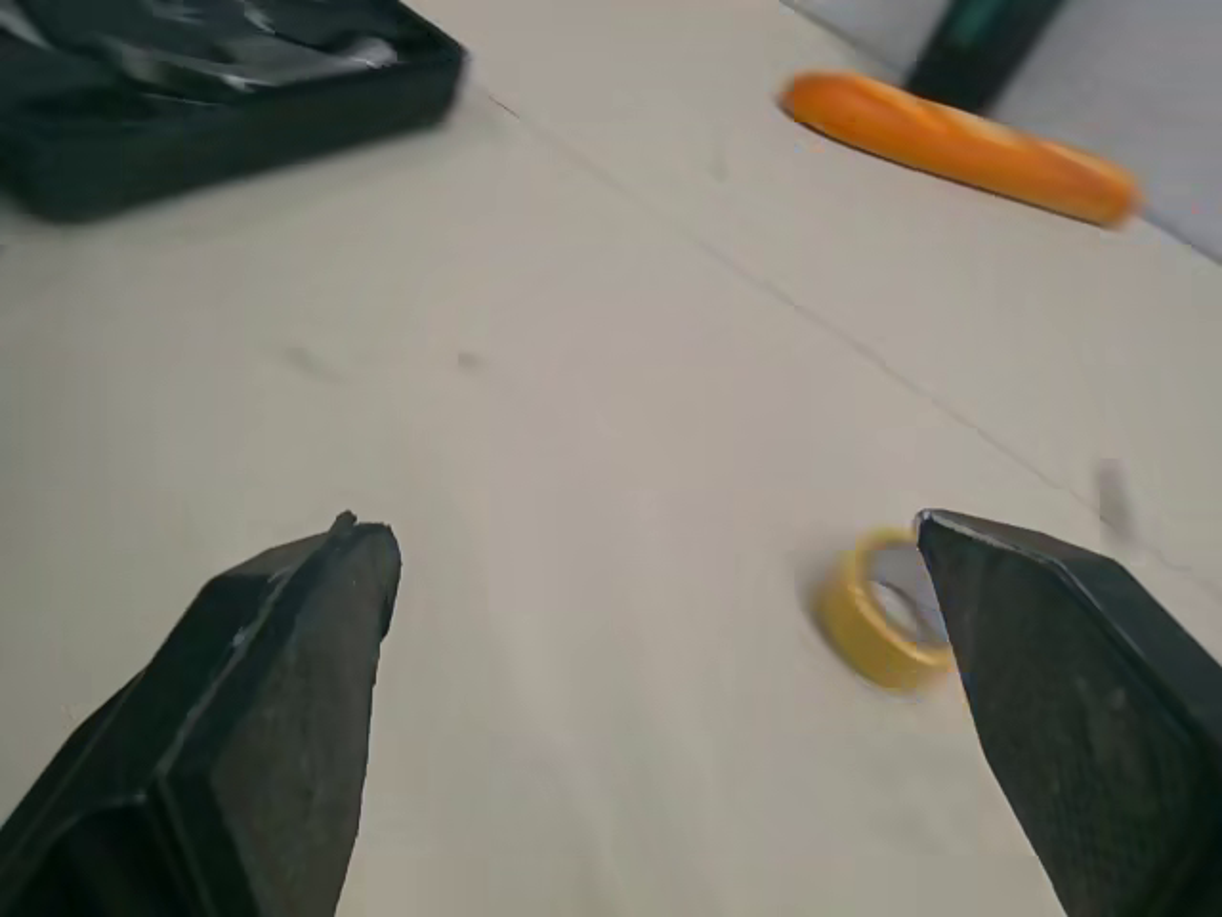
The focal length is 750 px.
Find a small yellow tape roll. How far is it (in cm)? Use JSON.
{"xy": [898, 654], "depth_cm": 20.6}
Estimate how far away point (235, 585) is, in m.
0.071
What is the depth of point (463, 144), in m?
0.341
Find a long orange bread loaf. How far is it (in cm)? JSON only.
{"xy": [863, 113], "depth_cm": 46.9}
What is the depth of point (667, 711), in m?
0.192
